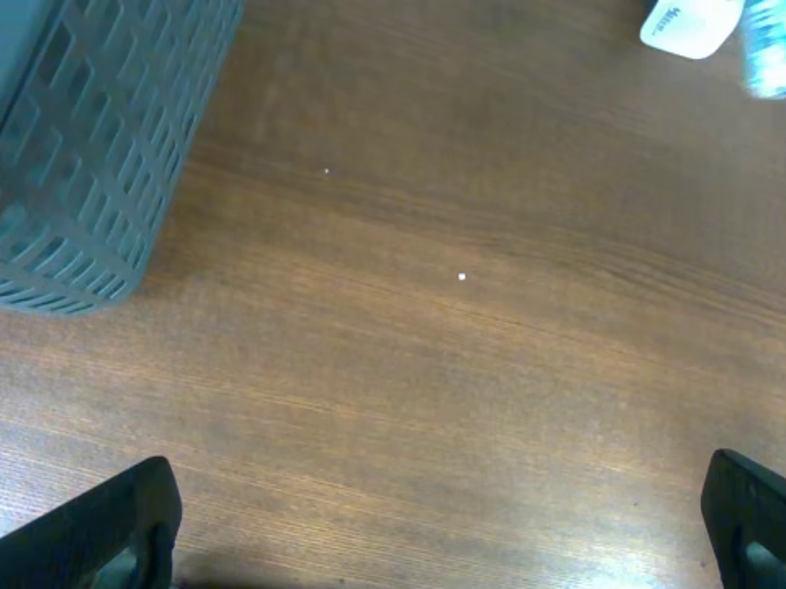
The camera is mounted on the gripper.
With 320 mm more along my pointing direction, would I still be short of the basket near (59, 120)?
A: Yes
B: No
B
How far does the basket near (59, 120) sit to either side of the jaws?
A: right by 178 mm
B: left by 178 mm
B
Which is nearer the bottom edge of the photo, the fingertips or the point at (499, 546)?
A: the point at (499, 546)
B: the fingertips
A
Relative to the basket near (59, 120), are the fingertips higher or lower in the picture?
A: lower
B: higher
A
